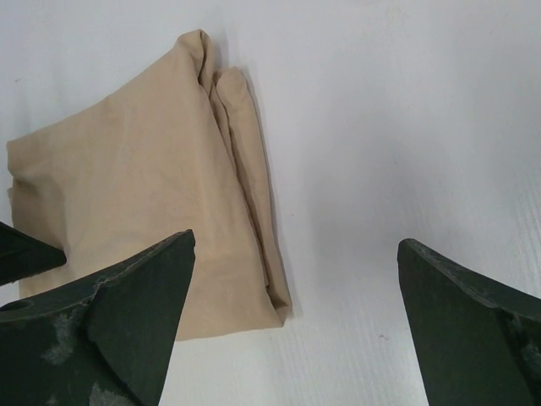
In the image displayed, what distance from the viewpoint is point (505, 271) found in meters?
0.193

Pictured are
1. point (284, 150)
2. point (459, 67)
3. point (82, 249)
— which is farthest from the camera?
point (82, 249)

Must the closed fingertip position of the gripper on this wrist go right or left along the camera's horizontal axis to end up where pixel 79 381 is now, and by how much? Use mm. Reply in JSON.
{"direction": "left", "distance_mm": 49}

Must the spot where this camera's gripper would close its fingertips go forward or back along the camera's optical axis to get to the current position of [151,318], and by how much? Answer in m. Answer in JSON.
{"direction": "back", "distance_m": 0.036}

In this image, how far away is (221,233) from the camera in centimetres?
26.1

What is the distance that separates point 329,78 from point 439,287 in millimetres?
194

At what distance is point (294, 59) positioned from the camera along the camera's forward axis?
274 millimetres

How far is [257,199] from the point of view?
0.890ft

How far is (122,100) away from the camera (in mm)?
327

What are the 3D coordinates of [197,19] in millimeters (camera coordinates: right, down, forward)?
(-64, -162, 328)

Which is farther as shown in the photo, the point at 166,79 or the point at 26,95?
the point at 26,95

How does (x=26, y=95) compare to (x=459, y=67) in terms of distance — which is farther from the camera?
(x=26, y=95)

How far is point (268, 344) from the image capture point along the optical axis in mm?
264

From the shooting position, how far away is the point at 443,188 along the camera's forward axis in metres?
0.214

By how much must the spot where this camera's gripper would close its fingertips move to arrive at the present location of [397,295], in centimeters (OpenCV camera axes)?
(7.0, 4.0, 7.3)

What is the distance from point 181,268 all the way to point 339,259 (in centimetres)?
13.1

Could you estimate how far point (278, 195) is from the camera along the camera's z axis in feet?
0.888

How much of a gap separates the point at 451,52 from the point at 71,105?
14.75 inches

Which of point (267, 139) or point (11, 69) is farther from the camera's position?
point (11, 69)

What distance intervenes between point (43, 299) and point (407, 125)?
21.1 centimetres

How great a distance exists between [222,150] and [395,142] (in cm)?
12.0

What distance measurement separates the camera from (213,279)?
26.2 centimetres

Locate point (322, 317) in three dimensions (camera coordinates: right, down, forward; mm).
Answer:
(36, 78, 245)

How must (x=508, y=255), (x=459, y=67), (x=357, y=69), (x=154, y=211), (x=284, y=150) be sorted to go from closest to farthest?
(x=508, y=255) → (x=459, y=67) → (x=357, y=69) → (x=284, y=150) → (x=154, y=211)

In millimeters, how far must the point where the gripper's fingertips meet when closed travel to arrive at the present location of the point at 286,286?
119

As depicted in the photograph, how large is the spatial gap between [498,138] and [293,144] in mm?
133

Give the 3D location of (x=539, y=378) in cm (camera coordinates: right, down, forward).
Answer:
(4.6, 3.0, 5.9)
